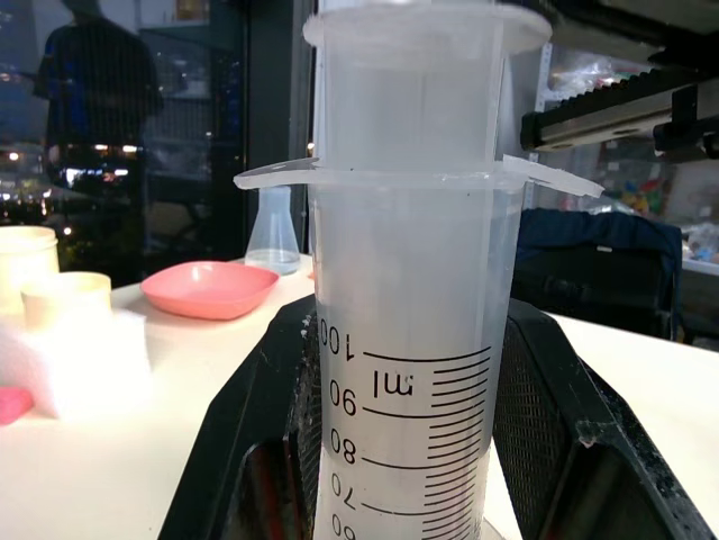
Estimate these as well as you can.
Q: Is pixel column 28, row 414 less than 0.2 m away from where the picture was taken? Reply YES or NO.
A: NO
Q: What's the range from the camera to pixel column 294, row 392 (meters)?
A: 0.066 m
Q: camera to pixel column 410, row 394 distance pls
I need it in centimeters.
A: 7.2 cm
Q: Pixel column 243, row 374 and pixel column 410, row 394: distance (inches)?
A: 1.1 in
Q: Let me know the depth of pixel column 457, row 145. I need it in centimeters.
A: 6.7 cm
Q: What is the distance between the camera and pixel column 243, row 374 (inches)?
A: 2.8 in
